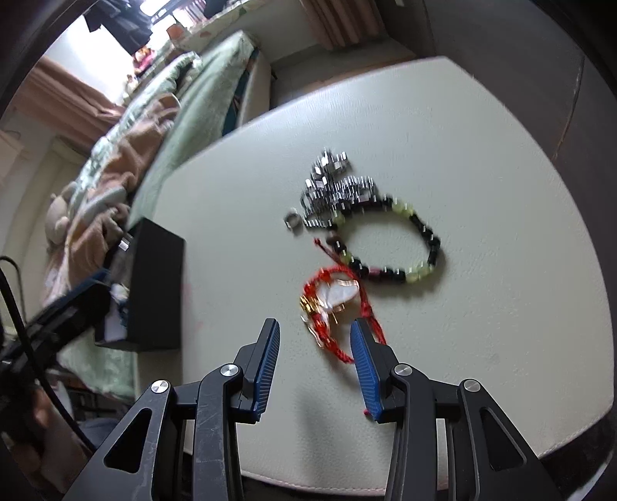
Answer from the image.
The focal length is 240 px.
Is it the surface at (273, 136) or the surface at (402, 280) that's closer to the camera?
surface at (402, 280)

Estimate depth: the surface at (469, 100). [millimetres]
134

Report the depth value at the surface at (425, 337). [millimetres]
110

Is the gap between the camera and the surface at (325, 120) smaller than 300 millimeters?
yes

